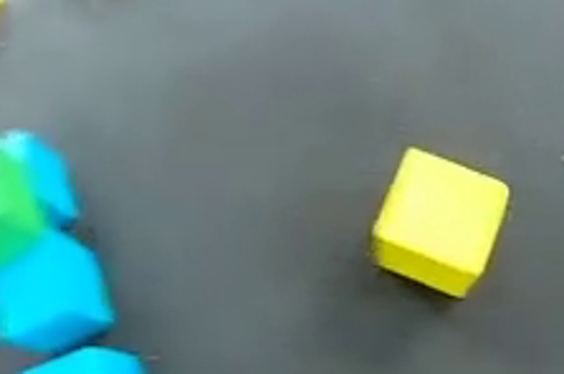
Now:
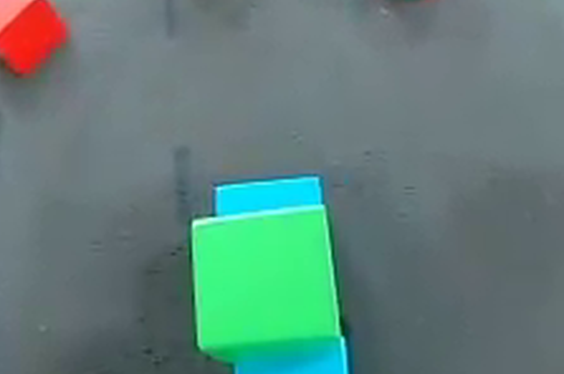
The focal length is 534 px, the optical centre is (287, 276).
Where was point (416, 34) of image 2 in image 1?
[117, 3]
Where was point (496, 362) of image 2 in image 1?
[218, 216]
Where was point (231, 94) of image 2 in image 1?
out of view
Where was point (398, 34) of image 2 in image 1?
[104, 8]
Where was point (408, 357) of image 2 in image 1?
[143, 238]
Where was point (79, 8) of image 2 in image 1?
out of view
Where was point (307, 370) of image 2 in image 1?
[36, 261]
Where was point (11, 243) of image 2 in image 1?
out of view
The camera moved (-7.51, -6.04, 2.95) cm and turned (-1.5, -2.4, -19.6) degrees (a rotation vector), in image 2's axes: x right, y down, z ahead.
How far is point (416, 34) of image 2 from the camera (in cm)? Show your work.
In image 1: (117, 3)
Lens distortion: too large to triangulate
Depth by eye ≈ 19.5 cm
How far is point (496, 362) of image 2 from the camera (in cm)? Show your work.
In image 1: (218, 216)
Lens distortion: too large to triangulate
Depth by eye ≈ 16.1 cm
